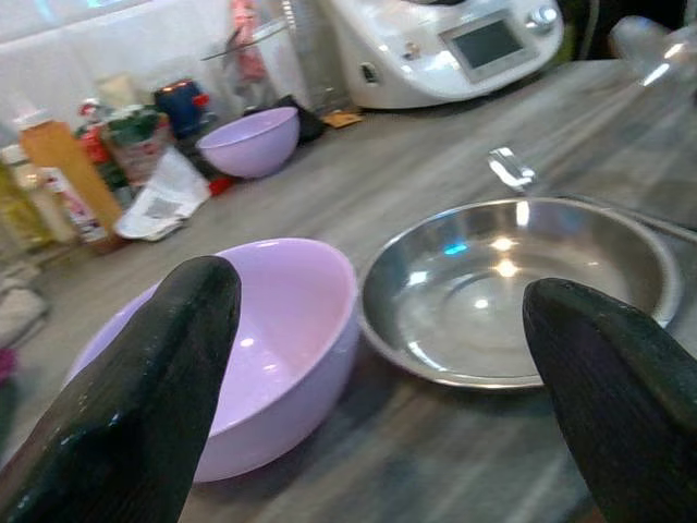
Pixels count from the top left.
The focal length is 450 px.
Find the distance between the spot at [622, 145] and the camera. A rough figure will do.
0.39 meters
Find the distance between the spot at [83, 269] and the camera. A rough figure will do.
0.50 meters
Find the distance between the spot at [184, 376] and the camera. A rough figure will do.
0.07 meters
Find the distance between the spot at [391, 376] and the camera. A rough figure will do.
0.23 meters
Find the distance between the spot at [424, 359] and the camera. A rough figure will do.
0.23 meters
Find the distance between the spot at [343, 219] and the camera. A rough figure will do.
0.42 meters
